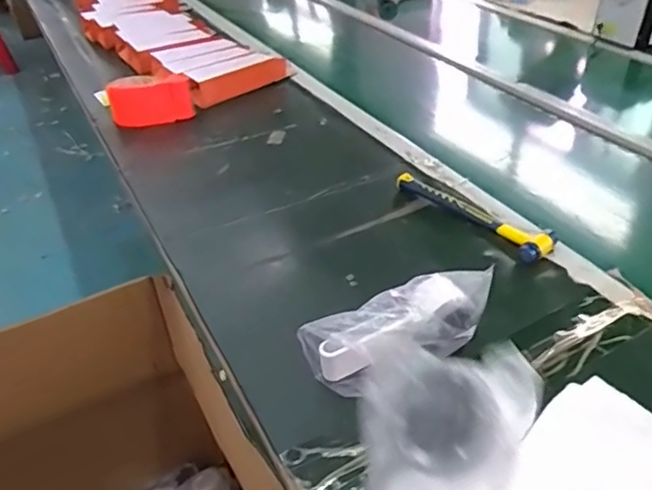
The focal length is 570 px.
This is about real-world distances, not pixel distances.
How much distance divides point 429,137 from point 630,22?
988mm

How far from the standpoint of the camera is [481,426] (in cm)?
27.8

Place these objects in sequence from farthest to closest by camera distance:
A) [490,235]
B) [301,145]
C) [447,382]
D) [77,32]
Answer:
[77,32]
[301,145]
[490,235]
[447,382]

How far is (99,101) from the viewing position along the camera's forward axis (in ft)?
3.753

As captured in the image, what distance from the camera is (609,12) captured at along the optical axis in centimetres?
127.4

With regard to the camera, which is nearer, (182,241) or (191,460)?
(182,241)

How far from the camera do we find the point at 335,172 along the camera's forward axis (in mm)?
885

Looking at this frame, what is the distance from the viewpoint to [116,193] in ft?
7.240

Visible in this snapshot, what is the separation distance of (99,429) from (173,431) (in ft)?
0.445

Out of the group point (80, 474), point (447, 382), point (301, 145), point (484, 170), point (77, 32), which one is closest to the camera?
point (447, 382)

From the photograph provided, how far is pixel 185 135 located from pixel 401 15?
942 millimetres

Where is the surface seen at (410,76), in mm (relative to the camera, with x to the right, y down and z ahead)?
(285, -566, 1922)

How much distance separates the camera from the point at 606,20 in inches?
50.71

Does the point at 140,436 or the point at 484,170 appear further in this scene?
the point at 484,170

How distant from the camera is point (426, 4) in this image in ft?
5.451

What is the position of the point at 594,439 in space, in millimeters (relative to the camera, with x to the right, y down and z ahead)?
(218, 158, 449)

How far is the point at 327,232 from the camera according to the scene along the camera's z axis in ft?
2.519

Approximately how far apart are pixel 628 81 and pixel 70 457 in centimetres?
143.5

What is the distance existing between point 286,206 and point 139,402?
0.543 metres

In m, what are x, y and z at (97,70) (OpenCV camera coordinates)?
(-0.494, -0.377, 1.266)

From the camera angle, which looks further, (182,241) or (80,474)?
(80,474)

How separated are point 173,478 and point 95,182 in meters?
1.463

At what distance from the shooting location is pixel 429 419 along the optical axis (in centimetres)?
29.1
